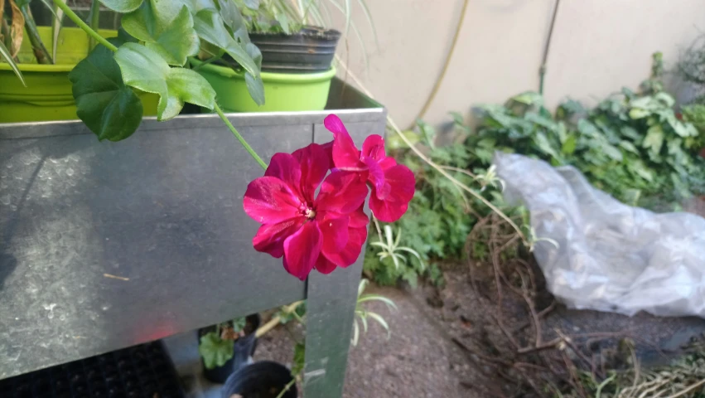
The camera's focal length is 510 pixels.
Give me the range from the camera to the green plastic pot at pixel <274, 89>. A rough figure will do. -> roughly 18 inches
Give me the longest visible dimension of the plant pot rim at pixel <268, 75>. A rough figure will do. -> roughly 5 inches
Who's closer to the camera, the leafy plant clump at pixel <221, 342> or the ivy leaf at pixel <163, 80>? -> the ivy leaf
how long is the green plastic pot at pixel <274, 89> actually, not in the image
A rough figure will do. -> roughly 5 inches
